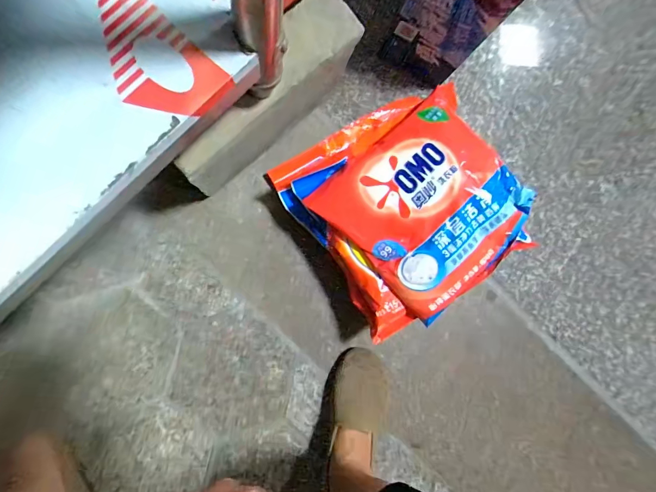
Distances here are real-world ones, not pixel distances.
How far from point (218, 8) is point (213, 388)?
1.575ft

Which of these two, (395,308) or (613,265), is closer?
(395,308)

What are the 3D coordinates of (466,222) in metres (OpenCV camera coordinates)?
(0.172, -0.029, 0.475)

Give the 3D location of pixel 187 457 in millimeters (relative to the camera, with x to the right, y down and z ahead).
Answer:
(-200, 300, 546)

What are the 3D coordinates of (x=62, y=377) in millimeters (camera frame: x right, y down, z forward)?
(-371, 184, 538)

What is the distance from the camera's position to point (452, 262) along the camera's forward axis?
48.1cm

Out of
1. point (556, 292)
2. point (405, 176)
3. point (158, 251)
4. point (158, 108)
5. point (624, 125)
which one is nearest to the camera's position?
point (158, 108)

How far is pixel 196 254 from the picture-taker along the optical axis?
58.1 centimetres

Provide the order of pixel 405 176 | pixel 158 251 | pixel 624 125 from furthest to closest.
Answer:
pixel 624 125 > pixel 158 251 > pixel 405 176

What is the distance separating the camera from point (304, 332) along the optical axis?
59.6 cm

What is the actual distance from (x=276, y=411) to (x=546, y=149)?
626 mm

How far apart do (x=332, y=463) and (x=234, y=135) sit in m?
0.435

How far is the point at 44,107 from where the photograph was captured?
0.292 m

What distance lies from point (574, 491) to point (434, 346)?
34.3cm

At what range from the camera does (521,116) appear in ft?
2.153

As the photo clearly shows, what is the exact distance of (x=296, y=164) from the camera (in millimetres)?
575

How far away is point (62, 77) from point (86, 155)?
66 mm

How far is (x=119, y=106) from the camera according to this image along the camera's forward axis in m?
0.292

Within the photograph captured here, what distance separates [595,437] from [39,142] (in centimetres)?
83.0

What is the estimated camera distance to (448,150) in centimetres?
47.5

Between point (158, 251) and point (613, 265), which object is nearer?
point (158, 251)

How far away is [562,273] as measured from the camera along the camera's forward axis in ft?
2.138

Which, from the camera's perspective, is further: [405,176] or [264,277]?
[264,277]
